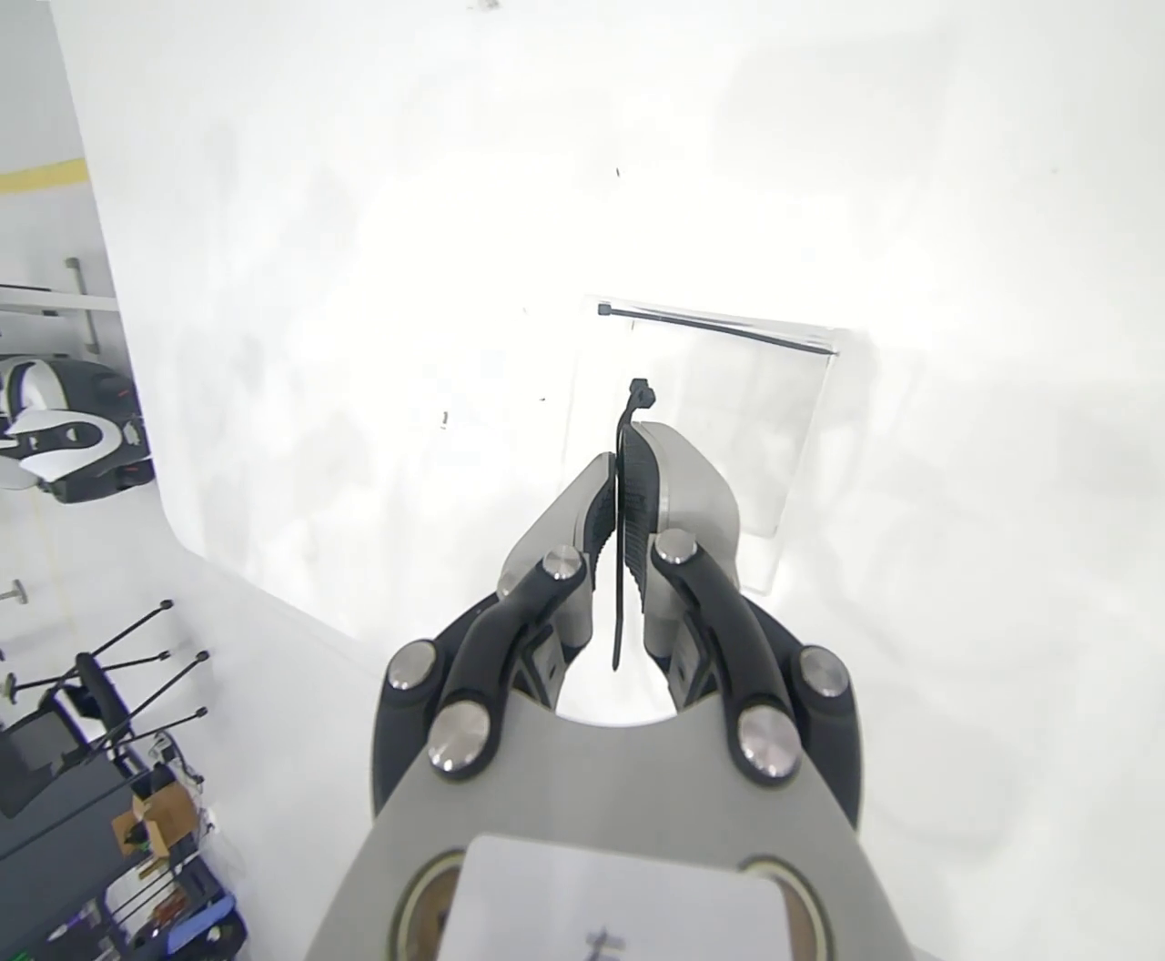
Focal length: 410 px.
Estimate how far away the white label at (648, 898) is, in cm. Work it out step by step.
True size ≈ 3.5 cm
Edge pixels: (455, 898), (782, 898)
Size in the image = 782 - 455 = 327 px
Depth = focal length × true size / size in the image = 410 × 3.5 / 327 = 4.4 cm
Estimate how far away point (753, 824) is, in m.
0.049
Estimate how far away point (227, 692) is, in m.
2.402
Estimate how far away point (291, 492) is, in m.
0.342
